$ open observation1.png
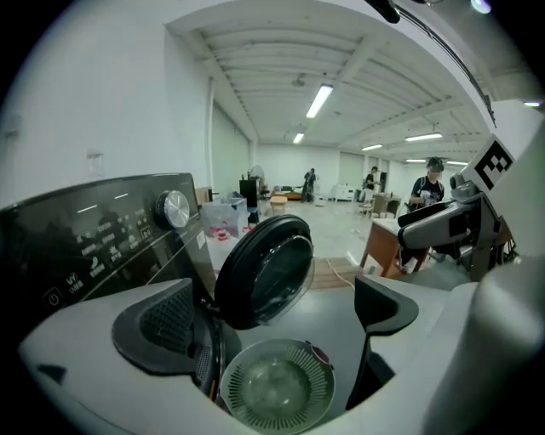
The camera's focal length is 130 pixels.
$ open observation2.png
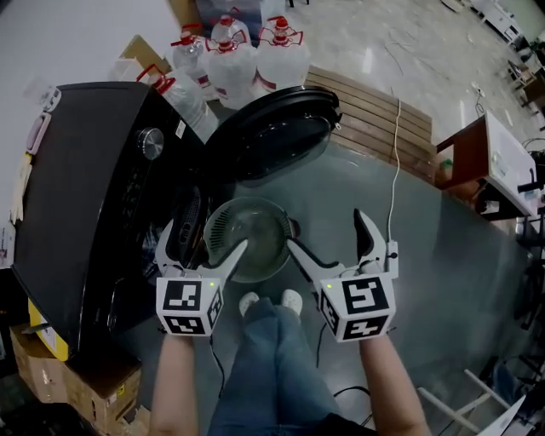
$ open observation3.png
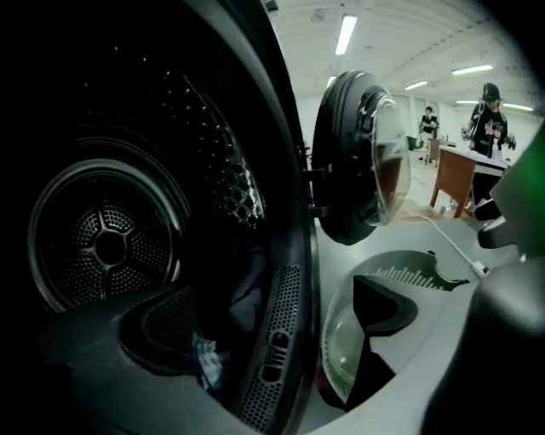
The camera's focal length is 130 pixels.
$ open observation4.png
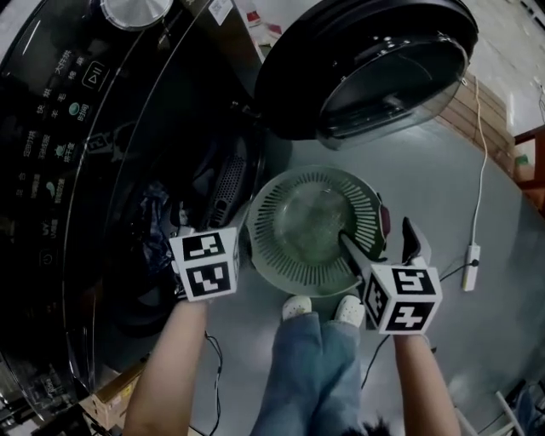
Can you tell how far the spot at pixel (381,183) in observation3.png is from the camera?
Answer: About 18.3 cm
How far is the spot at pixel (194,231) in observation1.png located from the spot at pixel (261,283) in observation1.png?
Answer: About 22.1 cm
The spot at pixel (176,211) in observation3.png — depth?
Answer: About 38.2 cm
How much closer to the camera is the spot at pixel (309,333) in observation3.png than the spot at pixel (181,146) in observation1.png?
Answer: 88.8 cm
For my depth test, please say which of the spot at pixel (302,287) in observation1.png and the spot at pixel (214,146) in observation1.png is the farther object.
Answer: The spot at pixel (214,146) in observation1.png
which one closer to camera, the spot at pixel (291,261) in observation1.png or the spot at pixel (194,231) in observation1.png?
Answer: The spot at pixel (194,231) in observation1.png
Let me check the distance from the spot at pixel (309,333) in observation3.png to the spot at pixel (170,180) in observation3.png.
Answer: About 56.0 cm
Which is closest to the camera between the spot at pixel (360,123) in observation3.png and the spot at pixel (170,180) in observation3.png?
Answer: The spot at pixel (360,123) in observation3.png
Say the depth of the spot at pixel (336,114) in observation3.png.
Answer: About 14.9 cm
